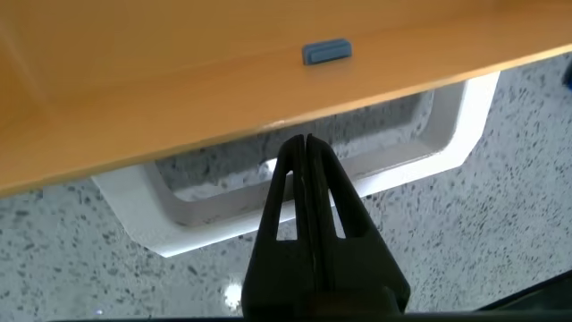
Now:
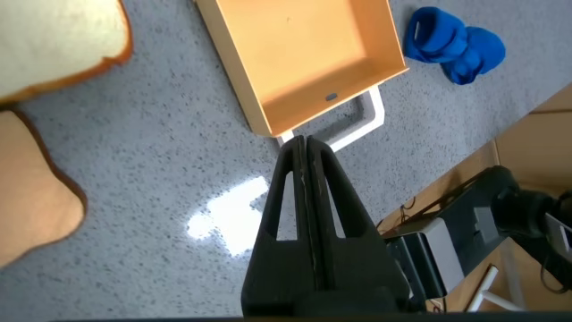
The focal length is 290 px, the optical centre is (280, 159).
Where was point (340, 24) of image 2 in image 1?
out of view
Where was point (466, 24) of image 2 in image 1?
out of view
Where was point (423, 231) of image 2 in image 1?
out of view
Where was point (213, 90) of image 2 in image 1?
out of view
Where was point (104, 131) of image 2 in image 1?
out of view
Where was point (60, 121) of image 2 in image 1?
out of view
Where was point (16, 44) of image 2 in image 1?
out of view
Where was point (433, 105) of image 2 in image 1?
[558, 192]
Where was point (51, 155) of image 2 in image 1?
out of view
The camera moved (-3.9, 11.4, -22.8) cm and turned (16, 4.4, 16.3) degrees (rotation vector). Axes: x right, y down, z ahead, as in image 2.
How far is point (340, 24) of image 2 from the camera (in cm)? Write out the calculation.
In image 1: out of view, so can't triangulate
Depth by eye ~ 37.1 cm
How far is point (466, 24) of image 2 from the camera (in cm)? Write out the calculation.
In image 1: out of view, so can't triangulate
Depth by eye ~ 47.4 cm
